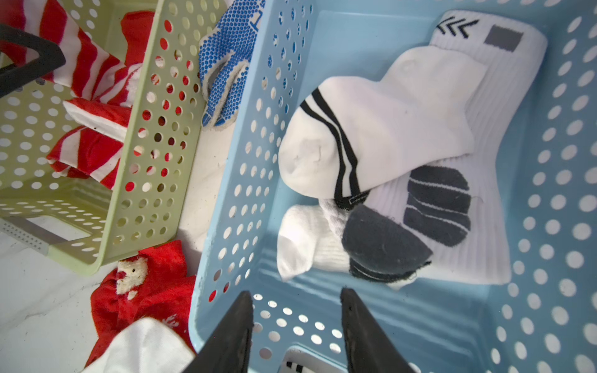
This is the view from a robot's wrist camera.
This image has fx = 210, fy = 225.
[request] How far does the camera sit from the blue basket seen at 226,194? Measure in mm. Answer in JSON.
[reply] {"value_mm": 139}
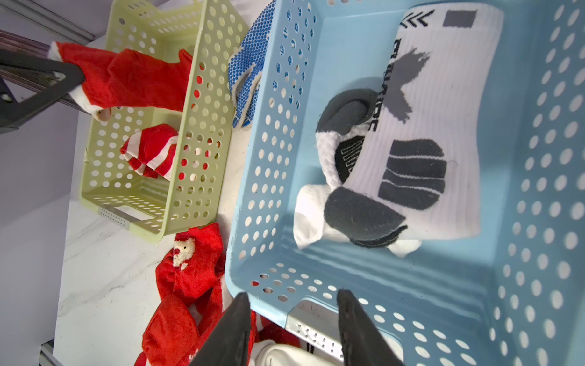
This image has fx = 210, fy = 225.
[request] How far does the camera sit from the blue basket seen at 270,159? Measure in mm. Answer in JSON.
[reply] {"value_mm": 213}
